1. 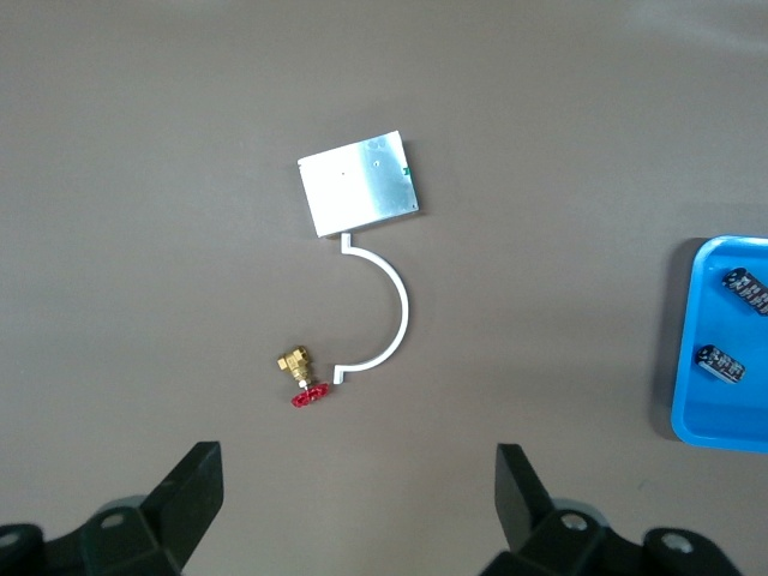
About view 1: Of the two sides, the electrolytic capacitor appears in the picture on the right.
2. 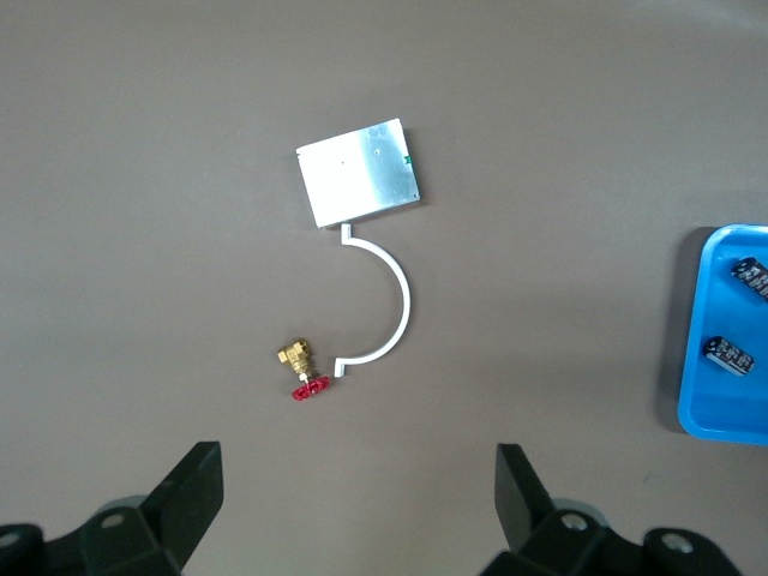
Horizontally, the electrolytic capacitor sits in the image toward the right.
